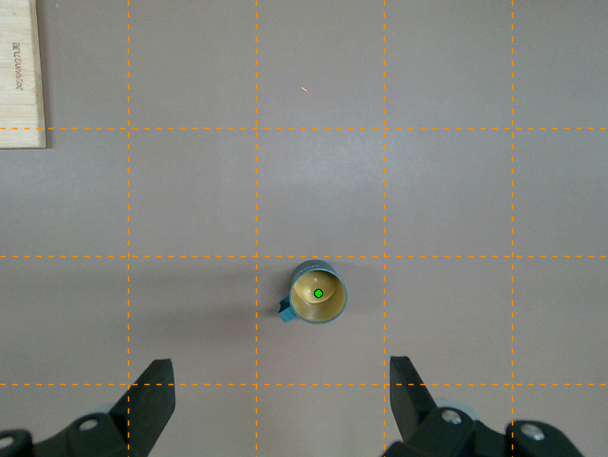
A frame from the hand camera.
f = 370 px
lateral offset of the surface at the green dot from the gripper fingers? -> 35 mm to the right
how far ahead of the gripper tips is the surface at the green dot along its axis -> 424 mm
